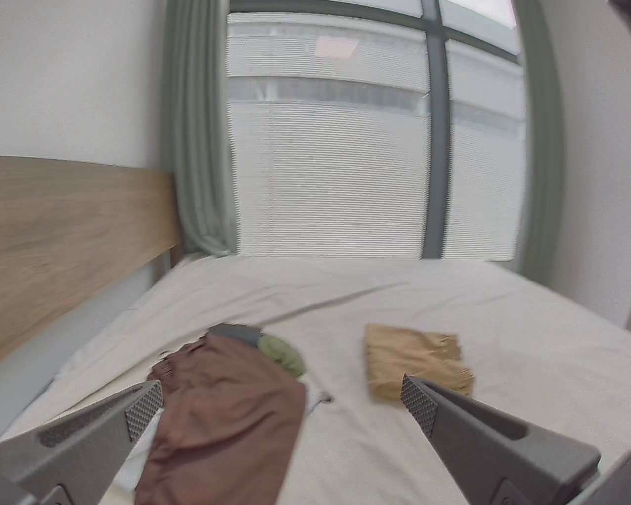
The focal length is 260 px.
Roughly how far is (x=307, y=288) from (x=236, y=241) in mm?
665

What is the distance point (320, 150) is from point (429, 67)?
3.379 feet

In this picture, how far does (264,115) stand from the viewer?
1.380 meters

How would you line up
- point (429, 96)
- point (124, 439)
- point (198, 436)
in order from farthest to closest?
1. point (429, 96)
2. point (198, 436)
3. point (124, 439)

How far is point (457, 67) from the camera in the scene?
1.467 metres

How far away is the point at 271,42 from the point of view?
4.233ft

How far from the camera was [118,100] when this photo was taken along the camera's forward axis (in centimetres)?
70.3

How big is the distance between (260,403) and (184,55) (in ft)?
5.184

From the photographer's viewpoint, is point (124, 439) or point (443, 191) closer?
point (124, 439)

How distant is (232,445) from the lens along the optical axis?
31.6cm

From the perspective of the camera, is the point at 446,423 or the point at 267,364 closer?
the point at 446,423

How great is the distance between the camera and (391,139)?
1.561m

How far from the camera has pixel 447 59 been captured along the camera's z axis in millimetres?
1400

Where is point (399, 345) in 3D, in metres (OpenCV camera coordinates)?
(0.212, 0.227, 0.604)

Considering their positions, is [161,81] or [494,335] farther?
[161,81]

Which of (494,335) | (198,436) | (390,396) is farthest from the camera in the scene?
(494,335)

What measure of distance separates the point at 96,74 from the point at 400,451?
1.287m

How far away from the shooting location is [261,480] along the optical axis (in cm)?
27.7

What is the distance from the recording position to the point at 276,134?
141.7 centimetres

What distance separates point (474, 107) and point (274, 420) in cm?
209.5

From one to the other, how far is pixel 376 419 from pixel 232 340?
13.62 inches

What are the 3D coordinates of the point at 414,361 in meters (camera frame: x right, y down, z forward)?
(0.227, 0.241, 0.541)

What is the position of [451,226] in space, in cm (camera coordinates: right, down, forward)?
(93.6, -17.5, 167.6)
